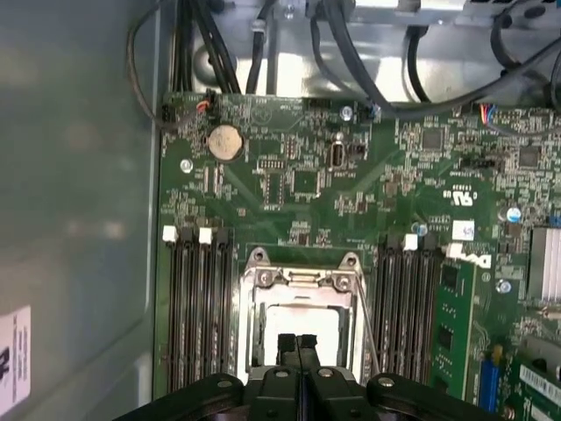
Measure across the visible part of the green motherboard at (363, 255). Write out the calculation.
True span: about 22.7 cm
Edge pixels: (157, 247), (531, 263)
Span in pixels = sqrt((531 - 157)^2 + (263 - 247)^2) = 374 px
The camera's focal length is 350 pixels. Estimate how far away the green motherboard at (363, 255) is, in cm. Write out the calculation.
Depth = focal length * true span / span in pixels = 350 * 22.7 / 374 = 21.2 cm
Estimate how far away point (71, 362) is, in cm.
13.5
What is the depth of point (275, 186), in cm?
20.9
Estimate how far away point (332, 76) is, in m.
0.219
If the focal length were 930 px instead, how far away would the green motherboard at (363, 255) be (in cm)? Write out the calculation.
Depth = focal length * true span / span in pixels = 930 * 22.7 / 374 = 56.4 cm
